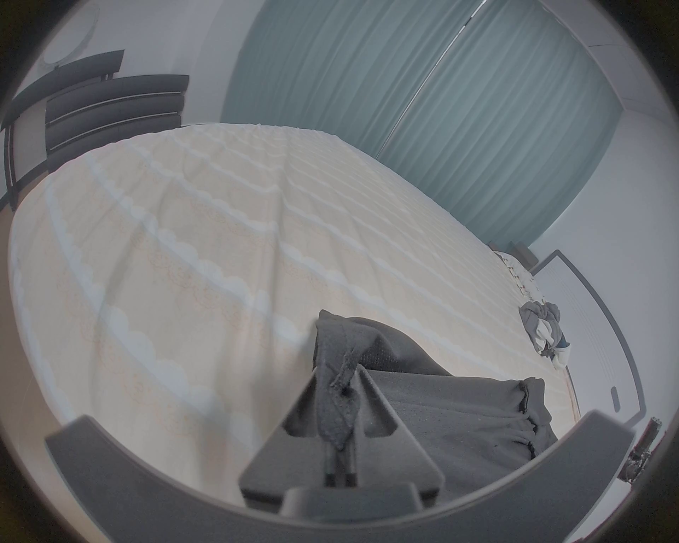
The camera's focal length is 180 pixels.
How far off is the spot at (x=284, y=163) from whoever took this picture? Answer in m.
0.325m.
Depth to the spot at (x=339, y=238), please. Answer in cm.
24.2cm.
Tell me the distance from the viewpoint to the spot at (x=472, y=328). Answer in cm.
26.8cm.
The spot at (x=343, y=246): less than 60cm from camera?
Yes.
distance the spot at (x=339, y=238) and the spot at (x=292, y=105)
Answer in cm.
172.6cm.
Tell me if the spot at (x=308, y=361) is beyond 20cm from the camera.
No.
